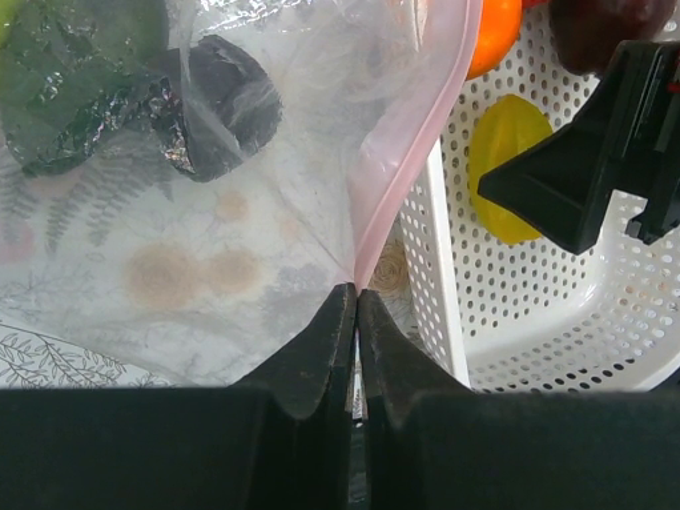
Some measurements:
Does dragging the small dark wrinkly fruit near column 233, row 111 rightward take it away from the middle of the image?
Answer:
no
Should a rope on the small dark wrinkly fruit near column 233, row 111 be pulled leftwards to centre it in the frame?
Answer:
no
